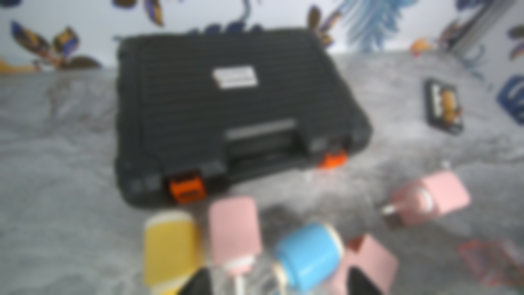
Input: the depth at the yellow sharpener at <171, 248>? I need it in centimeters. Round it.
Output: 19 cm
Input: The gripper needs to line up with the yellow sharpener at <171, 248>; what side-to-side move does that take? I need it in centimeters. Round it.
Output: 11 cm to the left
